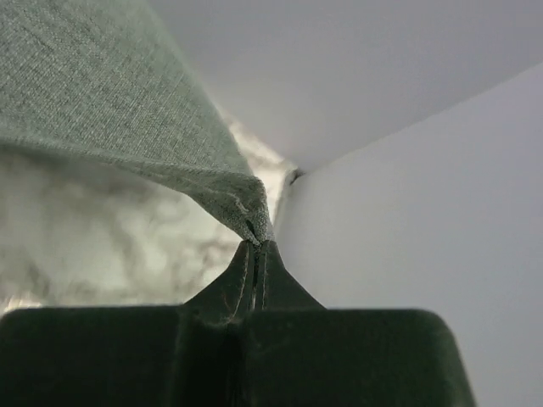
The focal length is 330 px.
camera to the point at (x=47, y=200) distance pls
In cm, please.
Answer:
Approx. 37.2 cm
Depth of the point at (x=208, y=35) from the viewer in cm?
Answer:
Approx. 48.6 cm
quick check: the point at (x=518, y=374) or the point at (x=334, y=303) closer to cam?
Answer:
The point at (x=518, y=374)
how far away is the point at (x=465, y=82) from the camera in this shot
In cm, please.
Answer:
Approx. 45.1 cm
